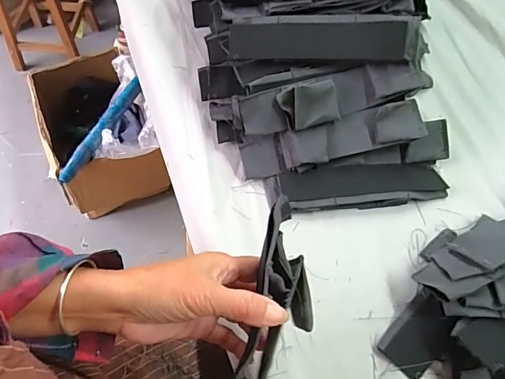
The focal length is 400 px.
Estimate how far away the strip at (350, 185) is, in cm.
45.9
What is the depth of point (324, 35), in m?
0.44
